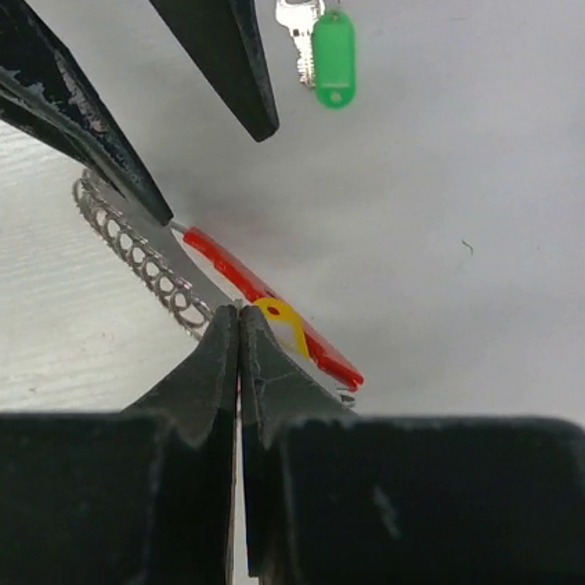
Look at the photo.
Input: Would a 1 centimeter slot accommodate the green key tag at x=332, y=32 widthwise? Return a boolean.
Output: false
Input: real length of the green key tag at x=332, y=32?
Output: close to 4.7 centimeters
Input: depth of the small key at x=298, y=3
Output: 27.5 centimeters.
